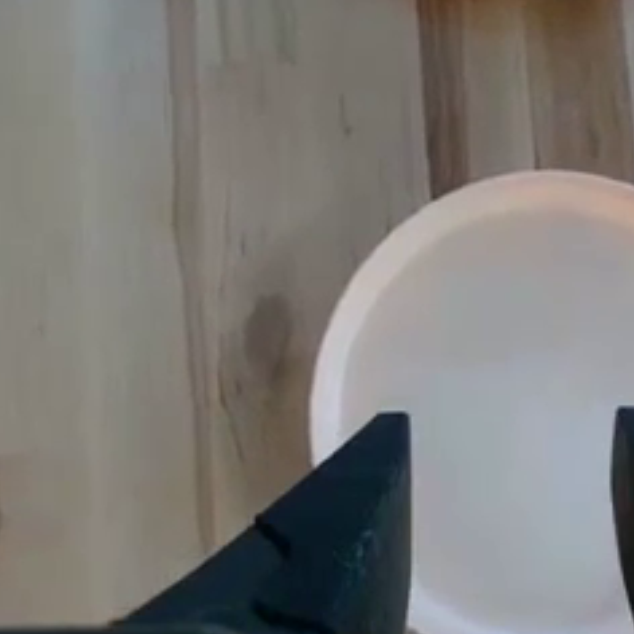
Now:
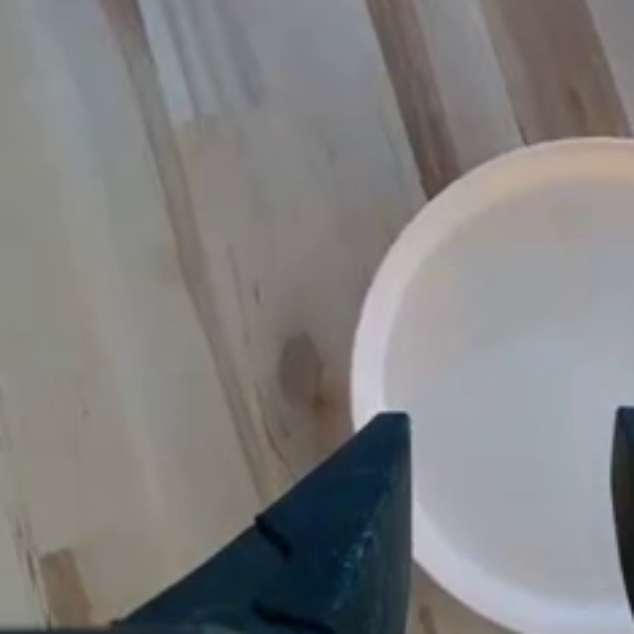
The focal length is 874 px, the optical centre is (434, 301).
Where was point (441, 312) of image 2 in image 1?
[419, 310]
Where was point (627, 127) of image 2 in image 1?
out of view
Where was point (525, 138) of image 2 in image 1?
[538, 162]
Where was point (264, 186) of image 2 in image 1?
[275, 145]
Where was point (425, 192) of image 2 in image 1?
[432, 190]
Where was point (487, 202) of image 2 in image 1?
[488, 215]
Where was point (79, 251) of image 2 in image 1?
[74, 163]
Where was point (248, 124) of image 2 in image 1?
[273, 81]
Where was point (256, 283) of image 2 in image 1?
[244, 238]
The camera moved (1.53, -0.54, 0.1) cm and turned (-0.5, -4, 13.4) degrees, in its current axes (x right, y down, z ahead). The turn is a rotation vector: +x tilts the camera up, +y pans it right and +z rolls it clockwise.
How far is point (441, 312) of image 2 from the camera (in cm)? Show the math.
Same point in image 1: (419, 310)
Lens distortion: small
Without the rotation = (419, 310) rotated by (0.5, 4, -13.4) degrees = (481, 299)
Parallax in x = 481 - 441 = 40 px
Pixels from centre = 481 - 434 = 47 px
Depth = (focal length × move right - pixels from centre × move ahead) / parallax = (874 × 1.53 - 47 × 0.1) / 40 = (1337.22 - 4.7) / 40 = 1332.52 / 40 = 33.3 cm
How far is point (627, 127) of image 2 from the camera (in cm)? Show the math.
Same point in image 1: out of view, so can't triangulate
Depth by eye ≈ 35.4 cm
